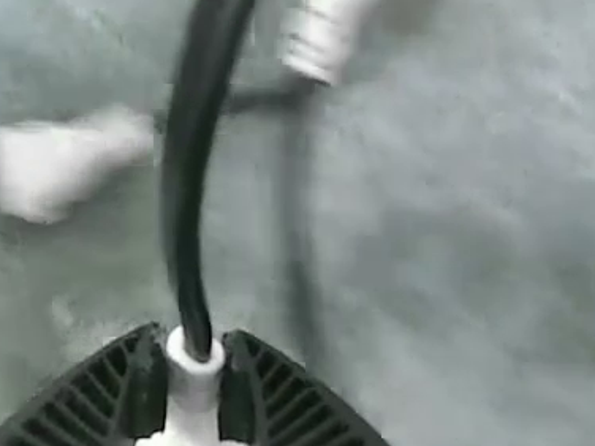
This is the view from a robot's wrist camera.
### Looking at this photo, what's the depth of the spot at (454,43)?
approximately 17.4 centimetres

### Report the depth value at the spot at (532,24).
approximately 17.2 centimetres

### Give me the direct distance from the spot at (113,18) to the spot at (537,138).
approximately 10.9 centimetres

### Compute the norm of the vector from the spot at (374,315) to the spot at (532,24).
approximately 7.7 centimetres

